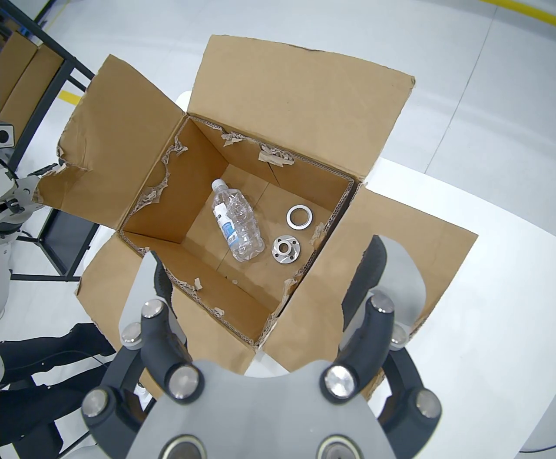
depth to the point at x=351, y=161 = 9.6 inches
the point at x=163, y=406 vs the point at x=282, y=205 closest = the point at x=163, y=406
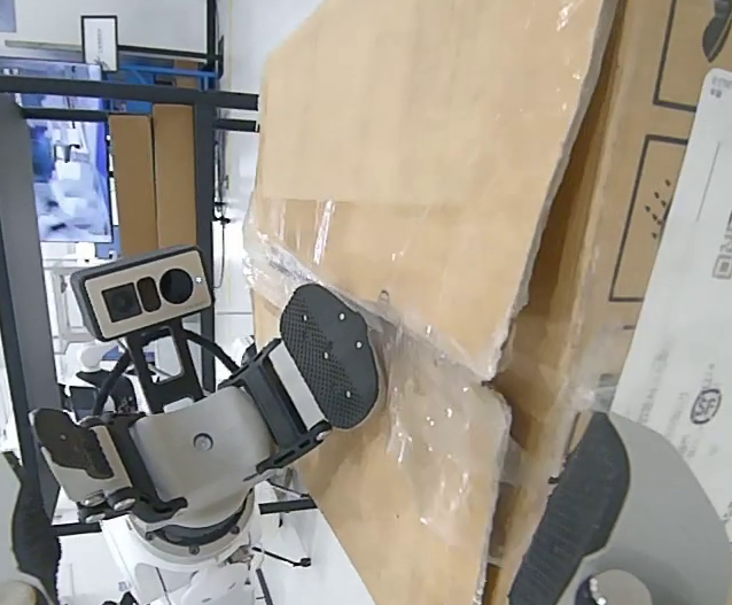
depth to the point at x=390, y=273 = 7.7 inches
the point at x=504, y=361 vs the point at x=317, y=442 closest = the point at x=504, y=361
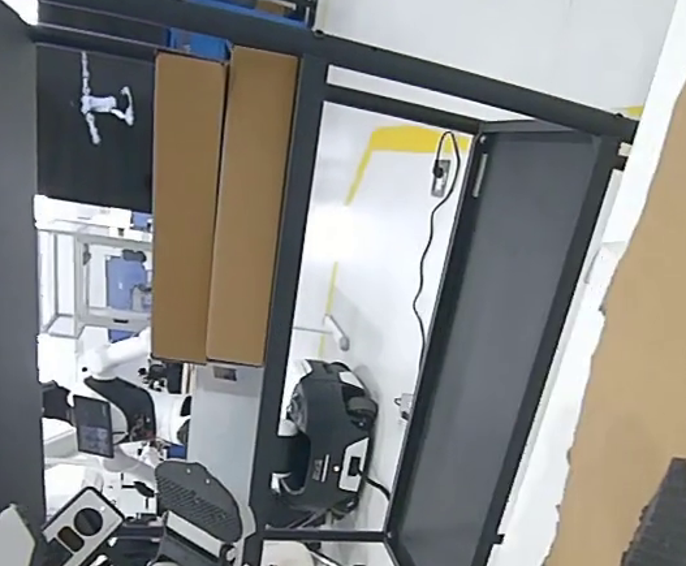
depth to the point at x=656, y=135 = 14.6 inches
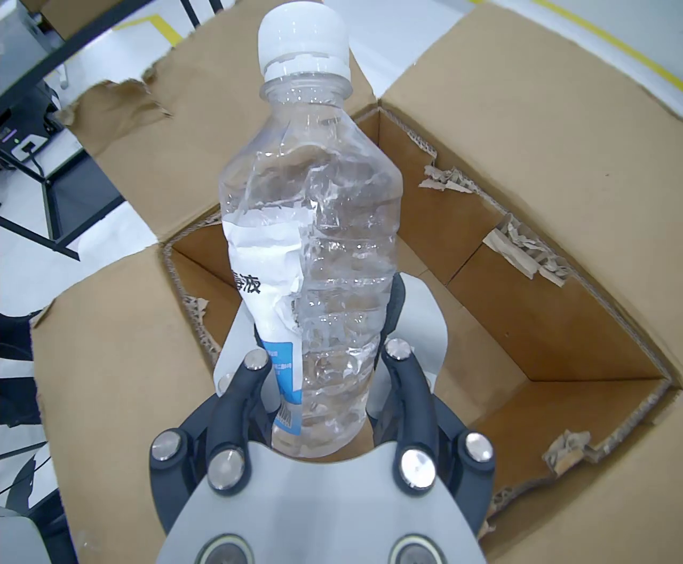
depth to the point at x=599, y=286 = 5.9 inches
